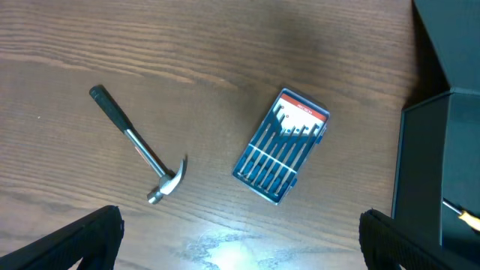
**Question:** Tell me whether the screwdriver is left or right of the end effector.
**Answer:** right

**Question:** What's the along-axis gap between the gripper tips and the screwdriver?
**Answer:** 5.4 inches

